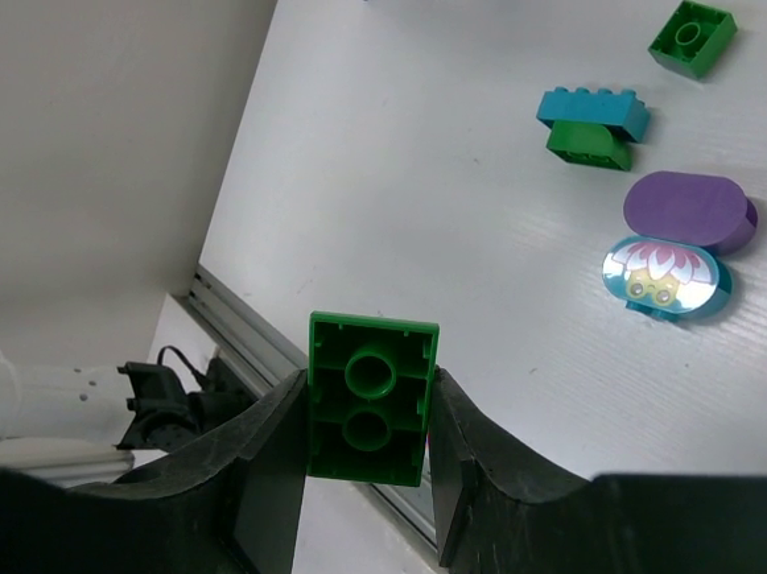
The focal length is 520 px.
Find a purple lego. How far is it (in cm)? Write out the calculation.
Location: (696, 210)
Edge pixels: (683, 242), (700, 176)
Size in the image = √((700 - 683)² + (242 - 176)²) = 68 px
True size ≈ 3.7 cm
Distance = focal length × true size / size in the image = 520 × 3.7 / 68 = 28.3 cm
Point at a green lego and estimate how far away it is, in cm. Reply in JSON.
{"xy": [372, 366], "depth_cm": 14.0}
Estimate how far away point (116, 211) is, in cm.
72.1
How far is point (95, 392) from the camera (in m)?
0.48
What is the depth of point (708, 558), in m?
0.03
